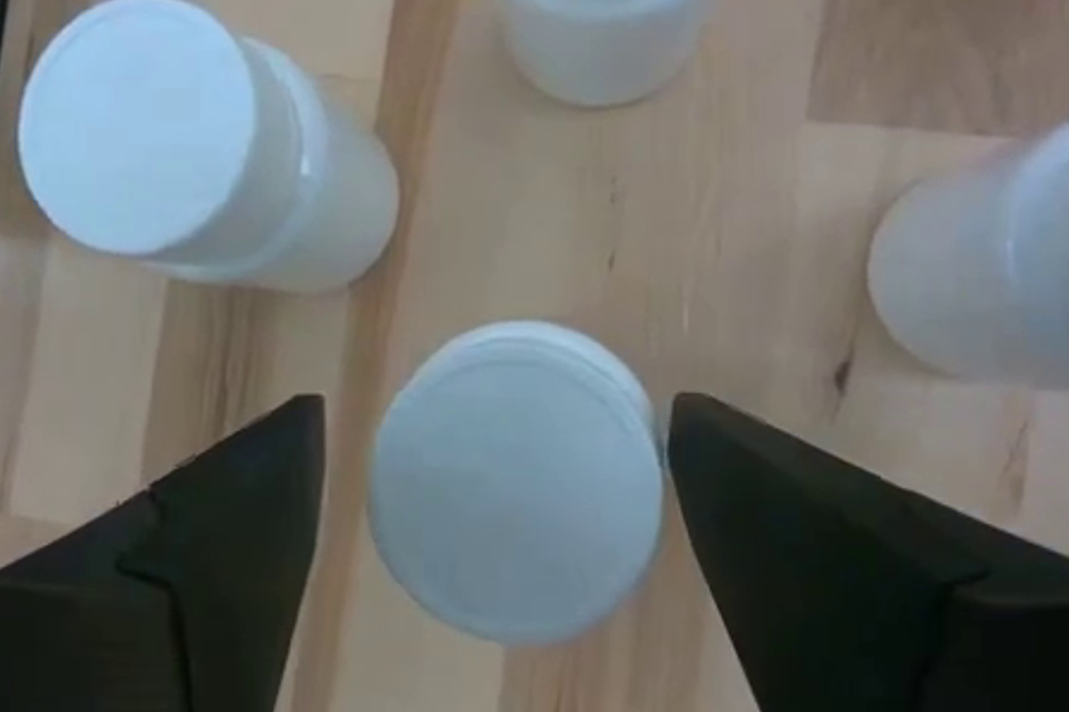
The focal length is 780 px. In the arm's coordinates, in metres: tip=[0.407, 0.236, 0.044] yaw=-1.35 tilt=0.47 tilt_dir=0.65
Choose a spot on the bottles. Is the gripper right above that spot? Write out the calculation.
Bottles: pixel (1041, 248)
Going straight down, the gripper lands at: (500, 420)
Error right in the image ≈ 0.066 m
Error up in the image ≈ 0.022 m
Image right, in the arm's axes = (cos(yaw), sin(yaw)) = (cos(-1.35), sin(-1.35)) = (0.219, -0.976)
Image up, in the arm's axes = (-sin(yaw), cos(yaw)) = (0.976, 0.219)
Move = error right × image right + error up × image up = 0.066 × (0.219, -0.976) + 0.022 × (0.976, 0.219) = (0.036, -0.060) m
Goal = tip + move = (0.407, 0.236) + (0.036, -0.060) = (0.443, 0.176) m
Length of the move = √(0.036² + (-0.060)²) = 0.070 m
Lined up (within 0.02 m)? 0.070 ≥ 0.02, so no
